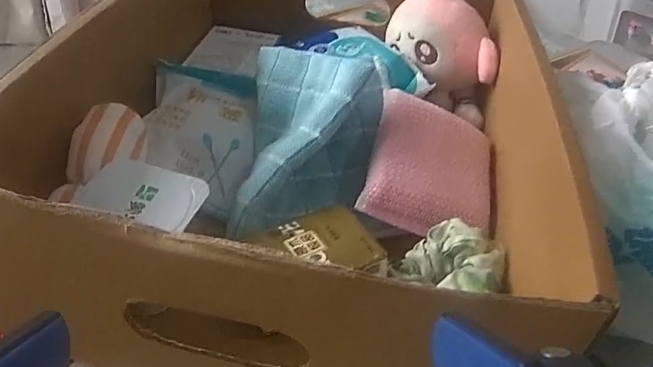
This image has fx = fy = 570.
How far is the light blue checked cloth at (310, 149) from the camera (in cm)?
38.3
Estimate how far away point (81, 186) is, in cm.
29.2
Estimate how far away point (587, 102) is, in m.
0.324
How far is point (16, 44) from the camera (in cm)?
173.2
